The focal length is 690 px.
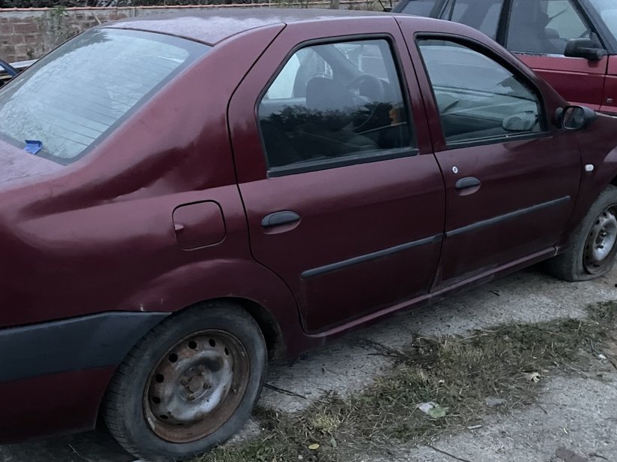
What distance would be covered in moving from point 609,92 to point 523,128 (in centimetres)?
323

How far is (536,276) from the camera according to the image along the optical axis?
4811 mm

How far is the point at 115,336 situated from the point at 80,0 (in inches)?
345

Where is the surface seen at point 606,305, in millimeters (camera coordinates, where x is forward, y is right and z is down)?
(4394, 1849, 463)

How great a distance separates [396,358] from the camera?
3653 millimetres

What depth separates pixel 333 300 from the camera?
10.1 feet

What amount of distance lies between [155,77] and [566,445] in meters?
2.36

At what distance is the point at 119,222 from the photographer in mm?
2336

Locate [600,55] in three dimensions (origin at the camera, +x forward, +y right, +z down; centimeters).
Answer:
(650, 267, -162)

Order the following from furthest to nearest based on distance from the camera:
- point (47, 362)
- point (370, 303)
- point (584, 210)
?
point (584, 210) > point (370, 303) > point (47, 362)

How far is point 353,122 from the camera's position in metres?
3.12

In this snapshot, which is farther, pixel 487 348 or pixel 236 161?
pixel 487 348

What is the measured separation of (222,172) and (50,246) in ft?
2.31

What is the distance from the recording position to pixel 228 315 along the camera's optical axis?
8.86 ft

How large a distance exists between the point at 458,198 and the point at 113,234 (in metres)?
1.81

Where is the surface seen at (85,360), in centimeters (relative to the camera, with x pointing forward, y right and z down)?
(234, -77, 45)

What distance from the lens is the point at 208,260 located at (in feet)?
8.36

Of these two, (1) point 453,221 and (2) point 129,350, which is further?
(1) point 453,221

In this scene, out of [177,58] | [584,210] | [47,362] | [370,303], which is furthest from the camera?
[584,210]

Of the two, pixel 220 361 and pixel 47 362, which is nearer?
pixel 47 362

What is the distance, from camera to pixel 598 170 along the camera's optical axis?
4299mm

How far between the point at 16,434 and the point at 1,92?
1698mm

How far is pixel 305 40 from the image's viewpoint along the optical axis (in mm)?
2961
